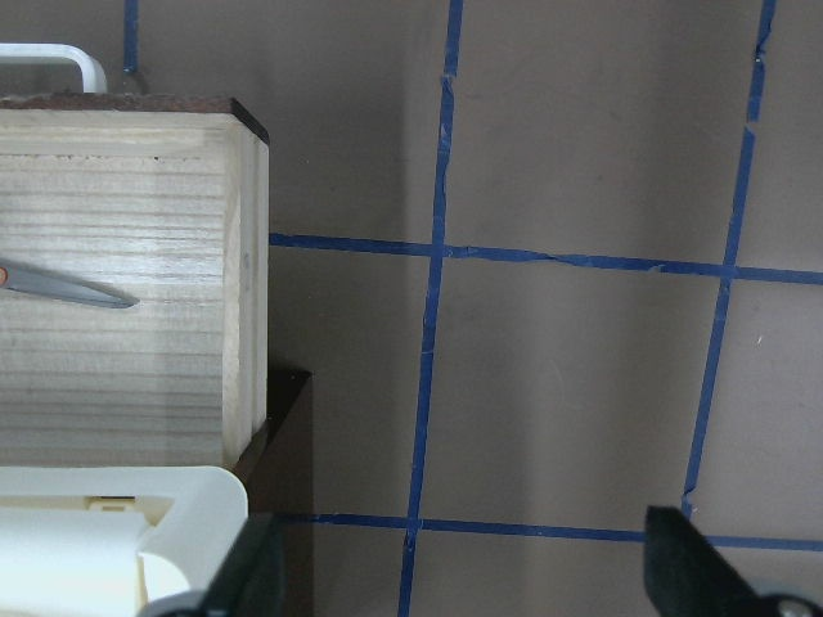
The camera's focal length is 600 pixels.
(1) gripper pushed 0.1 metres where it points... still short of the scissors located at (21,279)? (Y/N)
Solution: Y.
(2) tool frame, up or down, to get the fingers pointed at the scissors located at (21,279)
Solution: Up.
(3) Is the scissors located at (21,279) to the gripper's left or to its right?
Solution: left
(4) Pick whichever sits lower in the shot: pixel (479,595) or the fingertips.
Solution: Pixel (479,595).
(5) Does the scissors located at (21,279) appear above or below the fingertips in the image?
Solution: Above.
